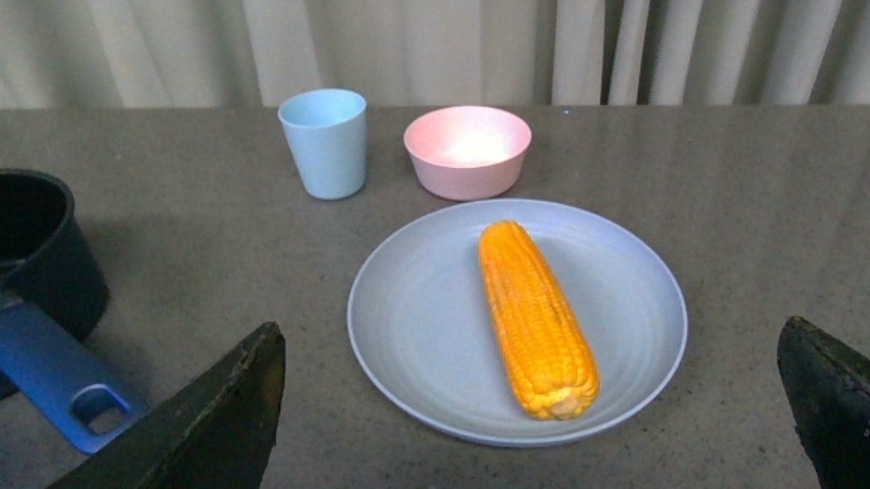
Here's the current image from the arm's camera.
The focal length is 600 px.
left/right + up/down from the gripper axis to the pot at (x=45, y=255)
27.2 cm to the left, then 13.8 cm down

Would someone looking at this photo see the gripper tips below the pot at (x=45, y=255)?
yes

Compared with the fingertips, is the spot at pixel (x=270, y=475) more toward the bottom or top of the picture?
bottom

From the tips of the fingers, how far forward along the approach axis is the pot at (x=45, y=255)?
21.7 cm

